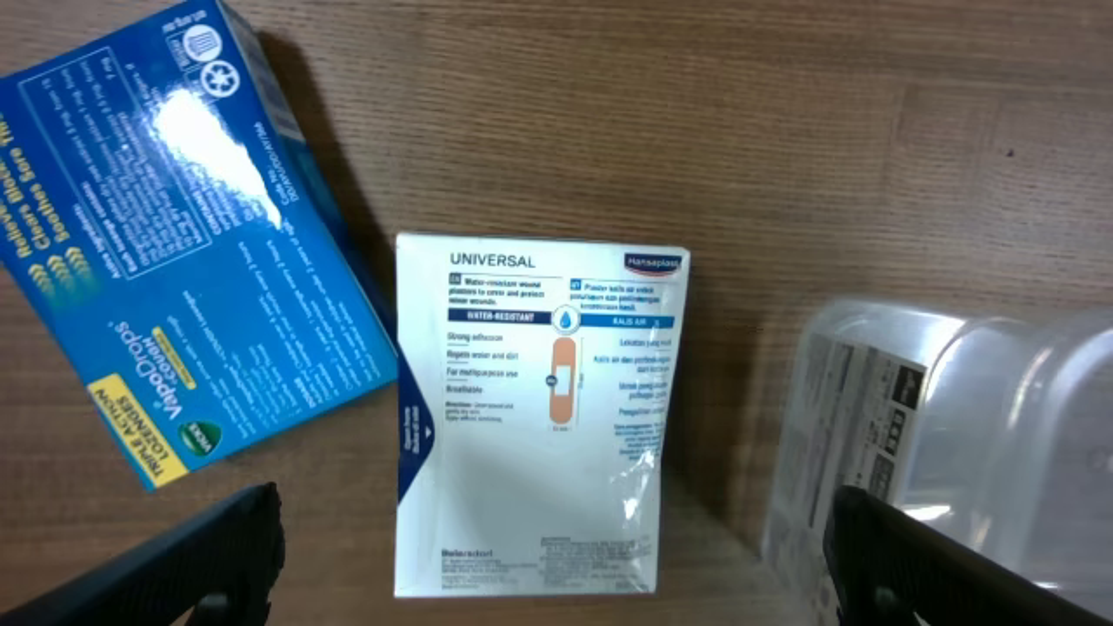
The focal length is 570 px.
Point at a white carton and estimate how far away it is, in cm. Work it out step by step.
Location: (539, 320)
Endpoints: (401, 414), (665, 416)
Span in pixels = √((665 - 401)² + (416 - 414)²) = 264 px
Real span ≈ 7.4 cm
Depth = focal length × real span / span in pixels = 570 × 7.4 / 264 = 16.0 cm
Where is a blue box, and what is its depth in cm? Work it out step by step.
Location: (171, 254)
Endpoints: (81, 49), (266, 437)
Span in pixels = √((266 - 81)² + (437 - 49)²) = 430 px
Real span ≈ 11.1 cm
Depth = focal length × real span / span in pixels = 570 × 11.1 / 430 = 14.7 cm
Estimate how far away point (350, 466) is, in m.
0.195
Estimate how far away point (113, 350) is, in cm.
15.1
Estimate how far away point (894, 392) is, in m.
0.150
